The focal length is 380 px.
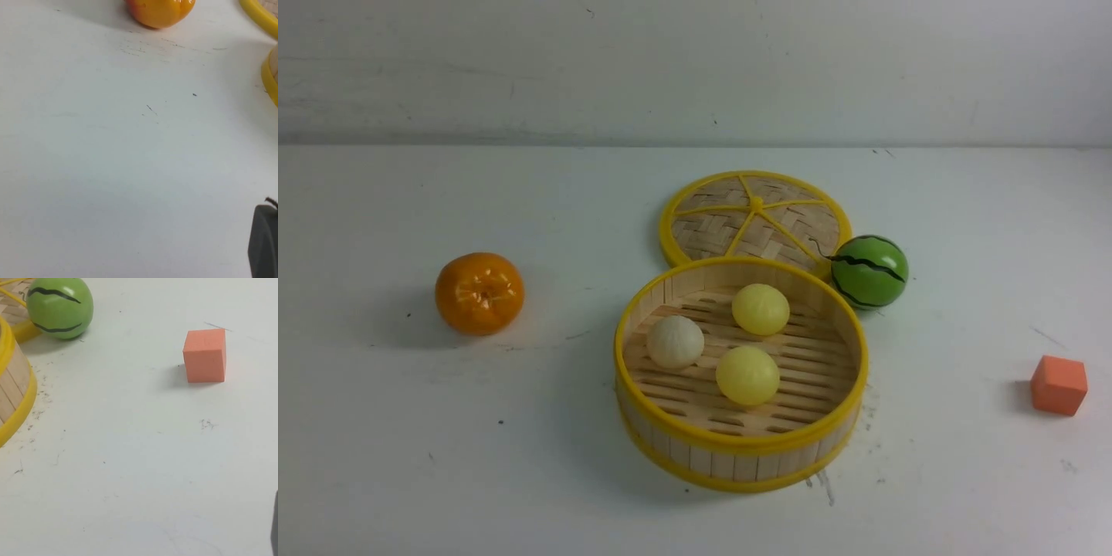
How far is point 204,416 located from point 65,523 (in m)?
0.141

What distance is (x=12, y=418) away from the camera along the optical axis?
355mm

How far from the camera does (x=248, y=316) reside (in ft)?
1.372

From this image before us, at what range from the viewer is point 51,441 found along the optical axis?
1.114 ft

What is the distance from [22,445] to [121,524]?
13.6 centimetres

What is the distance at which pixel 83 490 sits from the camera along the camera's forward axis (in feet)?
0.949

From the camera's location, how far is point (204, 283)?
499 millimetres

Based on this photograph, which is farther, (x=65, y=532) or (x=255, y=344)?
(x=255, y=344)

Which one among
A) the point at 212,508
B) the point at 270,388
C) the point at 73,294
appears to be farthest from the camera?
the point at 73,294

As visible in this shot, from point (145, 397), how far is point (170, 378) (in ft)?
0.113

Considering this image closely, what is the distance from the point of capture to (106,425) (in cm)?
33.8

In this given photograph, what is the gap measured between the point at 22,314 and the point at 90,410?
20.9 centimetres

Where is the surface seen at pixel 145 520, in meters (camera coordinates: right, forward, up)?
(0.004, 0.257, -0.071)

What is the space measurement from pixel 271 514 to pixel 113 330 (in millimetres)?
302

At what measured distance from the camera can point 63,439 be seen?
33.8cm

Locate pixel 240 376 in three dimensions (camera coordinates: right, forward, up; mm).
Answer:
(94, 345, 37)

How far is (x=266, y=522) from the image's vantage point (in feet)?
0.773

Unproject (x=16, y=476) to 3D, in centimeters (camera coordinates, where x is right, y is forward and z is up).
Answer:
(-10.1, 31.7, -5.0)

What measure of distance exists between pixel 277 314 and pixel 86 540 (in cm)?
30.8

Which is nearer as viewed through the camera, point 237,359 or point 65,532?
point 65,532

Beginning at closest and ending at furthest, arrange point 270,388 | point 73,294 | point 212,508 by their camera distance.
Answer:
point 212,508 < point 270,388 < point 73,294

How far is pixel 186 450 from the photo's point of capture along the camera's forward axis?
0.295 m
